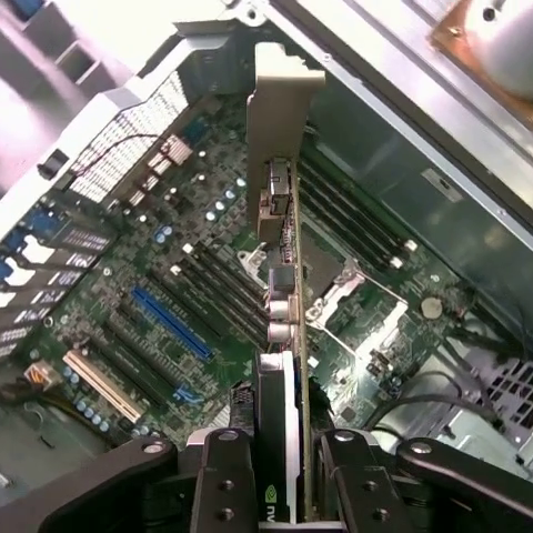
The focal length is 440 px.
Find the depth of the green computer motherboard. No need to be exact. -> 40 centimetres or so.
